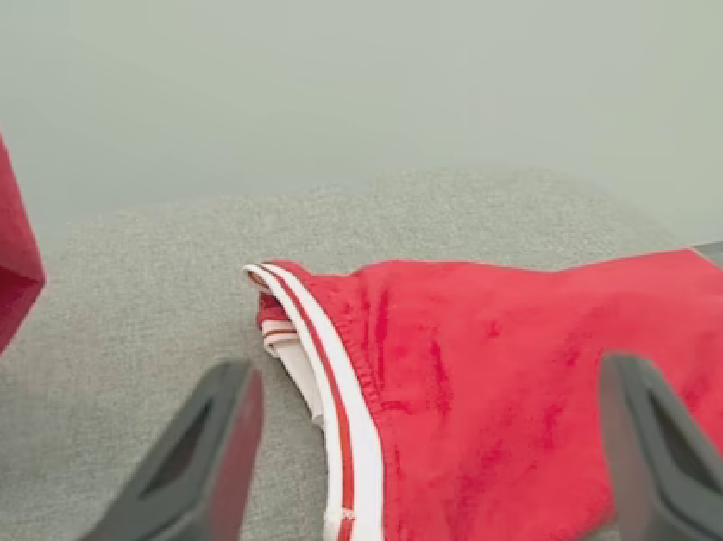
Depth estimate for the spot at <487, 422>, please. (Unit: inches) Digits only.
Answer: 10
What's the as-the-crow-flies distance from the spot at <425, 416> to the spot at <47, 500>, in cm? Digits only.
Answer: 13
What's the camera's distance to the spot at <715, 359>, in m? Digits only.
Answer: 0.30
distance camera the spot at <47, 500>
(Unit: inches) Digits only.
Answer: 11
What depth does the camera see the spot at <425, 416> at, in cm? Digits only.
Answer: 28
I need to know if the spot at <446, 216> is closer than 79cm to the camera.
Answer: Yes
